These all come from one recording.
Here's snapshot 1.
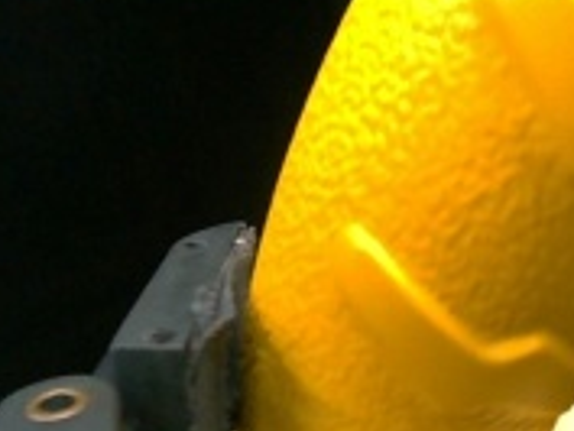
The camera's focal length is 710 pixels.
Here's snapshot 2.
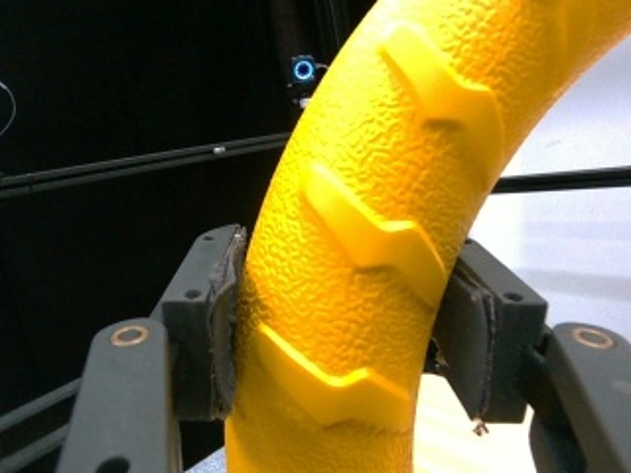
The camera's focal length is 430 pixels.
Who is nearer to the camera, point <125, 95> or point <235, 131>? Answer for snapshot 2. Point <125, 95>.
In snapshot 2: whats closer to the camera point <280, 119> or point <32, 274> Point <32, 274>.
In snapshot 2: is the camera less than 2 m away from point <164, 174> Yes.
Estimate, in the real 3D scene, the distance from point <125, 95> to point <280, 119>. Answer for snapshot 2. About 0.489 m.
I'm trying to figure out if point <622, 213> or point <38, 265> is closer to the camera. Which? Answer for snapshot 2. Point <38, 265>.
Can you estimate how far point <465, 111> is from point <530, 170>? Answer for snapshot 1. About 0.008 m.
